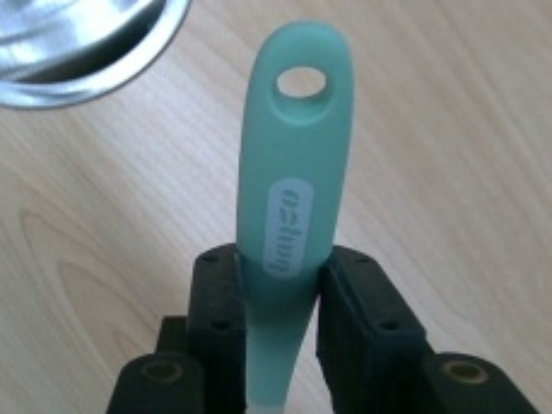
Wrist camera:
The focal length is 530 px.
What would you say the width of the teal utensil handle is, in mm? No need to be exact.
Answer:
17 millimeters
